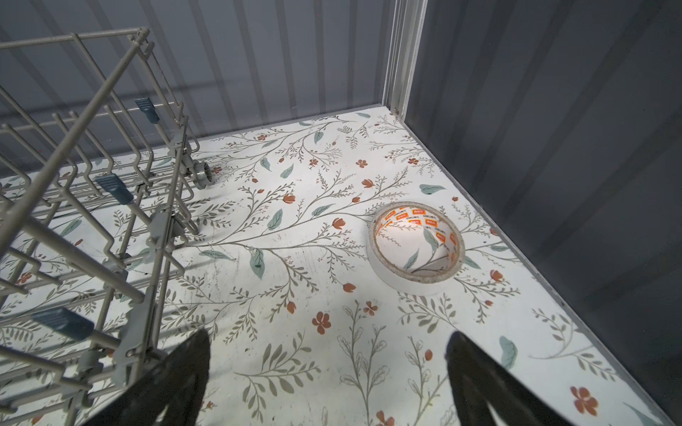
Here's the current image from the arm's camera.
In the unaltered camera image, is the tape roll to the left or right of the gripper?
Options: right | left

right

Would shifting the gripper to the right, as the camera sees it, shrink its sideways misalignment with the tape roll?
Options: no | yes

yes

